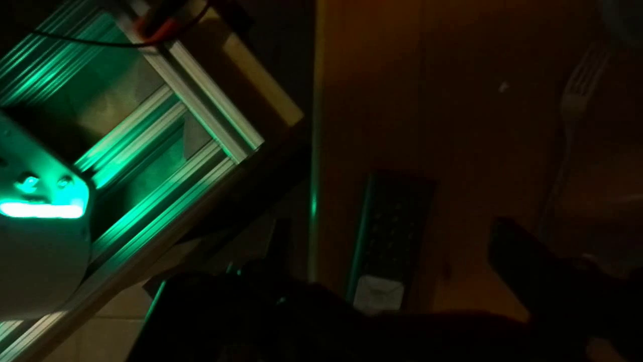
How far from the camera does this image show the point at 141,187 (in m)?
0.381

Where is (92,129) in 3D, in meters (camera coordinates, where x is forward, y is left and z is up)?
(0.380, 0.238, 0.054)

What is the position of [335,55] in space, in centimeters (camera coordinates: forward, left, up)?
(28.7, -1.0, 9.9)

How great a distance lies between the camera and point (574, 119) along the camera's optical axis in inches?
11.44

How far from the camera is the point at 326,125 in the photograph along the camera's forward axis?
0.290 metres

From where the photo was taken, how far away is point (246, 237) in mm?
1055

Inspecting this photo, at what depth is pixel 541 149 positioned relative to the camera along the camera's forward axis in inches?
11.54

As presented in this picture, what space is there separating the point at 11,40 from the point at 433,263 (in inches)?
17.57

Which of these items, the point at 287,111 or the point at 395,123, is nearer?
the point at 395,123

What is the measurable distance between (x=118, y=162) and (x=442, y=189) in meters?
0.317

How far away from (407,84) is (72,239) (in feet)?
1.085

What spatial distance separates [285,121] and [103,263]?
8.97 inches

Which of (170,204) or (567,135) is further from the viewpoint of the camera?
(170,204)

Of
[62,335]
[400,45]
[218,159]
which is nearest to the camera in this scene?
[400,45]

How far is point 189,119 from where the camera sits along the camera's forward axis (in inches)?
14.45

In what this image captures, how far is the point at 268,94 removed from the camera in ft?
1.202

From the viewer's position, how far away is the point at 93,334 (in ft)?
3.880

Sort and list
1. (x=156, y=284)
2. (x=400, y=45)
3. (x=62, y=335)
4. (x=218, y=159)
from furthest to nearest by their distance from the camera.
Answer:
(x=156, y=284)
(x=62, y=335)
(x=218, y=159)
(x=400, y=45)

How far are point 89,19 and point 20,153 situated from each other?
142 mm

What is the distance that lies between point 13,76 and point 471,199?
1.451 feet

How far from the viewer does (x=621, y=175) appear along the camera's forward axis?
291mm

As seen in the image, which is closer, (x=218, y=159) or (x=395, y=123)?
(x=395, y=123)

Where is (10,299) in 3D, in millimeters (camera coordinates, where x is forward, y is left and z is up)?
(292, 247, -93)
